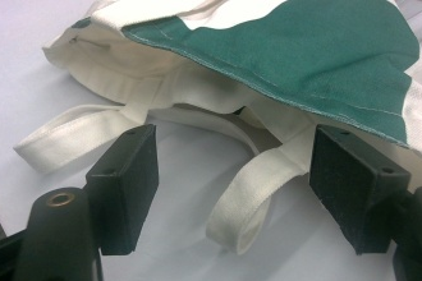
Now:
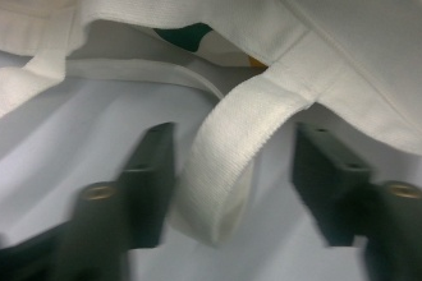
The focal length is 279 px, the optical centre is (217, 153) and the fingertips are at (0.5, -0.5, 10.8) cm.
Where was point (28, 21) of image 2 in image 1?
[123, 79]
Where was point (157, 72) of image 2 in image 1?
[212, 123]
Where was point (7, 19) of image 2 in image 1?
[110, 76]
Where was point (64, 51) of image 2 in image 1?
[148, 106]
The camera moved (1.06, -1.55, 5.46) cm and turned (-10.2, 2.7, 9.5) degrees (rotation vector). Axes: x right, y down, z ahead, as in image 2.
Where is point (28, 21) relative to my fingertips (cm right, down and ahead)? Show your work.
Match in image 1: (123, 79)
Lens distortion: small
Corrected for the turn = (123, 79) rotated by (10.2, -2.7, -9.5) degrees = (86, 40)
Disparity in x = 86 - 28 = 58 px
Pixels from centre = 86 - 217 = -131 px
Depth = (focal length * move right - pixels from centre * move ahead) / disparity = (279 * 1.06 - (-131) * 5.46) / 58 = (295.74 - (-715.26)) / 58 = 1011 / 58 = 17.4 cm
Right of the camera ~ -11.9 cm
Down from the camera ~ -8.4 cm
From the fingertips = (right, down, depth) - fingertips = (-11.9, -8.4, 17.4) - (0.5, -0.5, 10.8) = (-12.4, -7.9, 6.6) cm
Would closing now pinch that exact spot? no
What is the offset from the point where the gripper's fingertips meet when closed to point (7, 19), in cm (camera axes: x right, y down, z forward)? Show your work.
Match in image 1: (110, 76)
Lens distortion: small
Corrected for the turn = (110, 76) rotated by (10.2, -2.7, -9.5) degrees = (71, 39)
Disparity in x = 71 - 7 = 64 px
Pixels from centre = 71 - 217 = -146 px
Depth = (focal length * move right - pixels from centre * move ahead) / disparity = (279 * 1.06 - (-146) * 5.46) / 64 = (295.74 - (-797.16)) / 64 = 1092.9 / 64 = 17.1 cm
Right of the camera ~ -13.1 cm
Down from the camera ~ -8.3 cm
From the fingertips = (right, down, depth) - fingertips = (-13.1, -8.3, 17.1) - (0.5, -0.5, 10.8) = (-13.6, -7.8, 6.3) cm
Would closing now pinch that exact spot? no
